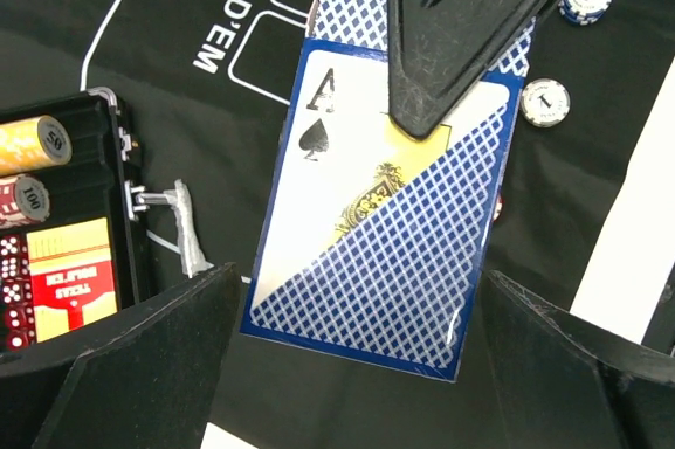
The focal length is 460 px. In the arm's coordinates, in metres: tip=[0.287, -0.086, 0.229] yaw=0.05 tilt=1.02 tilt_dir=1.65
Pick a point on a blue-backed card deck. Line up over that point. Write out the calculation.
Blue-backed card deck: pixel (378, 219)
Where the gripper would land: (356, 280)
Error right in the picture ≈ 0.008 m
Error up in the picture ≈ 0.017 m
Picture right, in the arm's axes = (cos(yaw), sin(yaw)) = (cos(0.05), sin(0.05)) = (0.999, 0.050)
Picture up, in the arm's axes = (-sin(yaw), cos(yaw)) = (-0.050, 0.999)
Move = error right · picture right + error up · picture up = 0.008 · (0.999, 0.050) + 0.017 · (-0.050, 0.999) = (0.007, 0.017) m
Target = tip + move = (0.287, -0.086) + (0.007, 0.017) = (0.294, -0.069) m
Distance to move = √(0.007² + 0.017²) = 0.018 m
Already lined up (within 0.02 m)? 0.018 < 0.02, so yes
